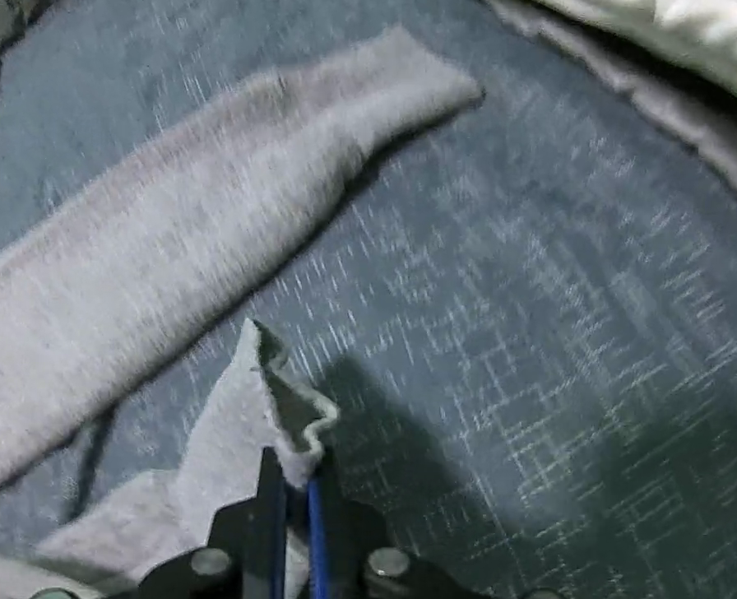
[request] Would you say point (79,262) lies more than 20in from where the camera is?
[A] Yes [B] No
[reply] [B] No
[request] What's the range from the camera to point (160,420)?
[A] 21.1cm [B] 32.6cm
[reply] [A] 21.1cm
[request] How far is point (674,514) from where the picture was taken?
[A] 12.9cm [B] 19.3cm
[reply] [A] 12.9cm
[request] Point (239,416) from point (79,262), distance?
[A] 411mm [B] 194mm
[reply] [B] 194mm
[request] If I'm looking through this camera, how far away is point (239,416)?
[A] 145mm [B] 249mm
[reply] [A] 145mm
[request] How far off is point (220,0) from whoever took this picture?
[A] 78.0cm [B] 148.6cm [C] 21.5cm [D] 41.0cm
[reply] [D] 41.0cm
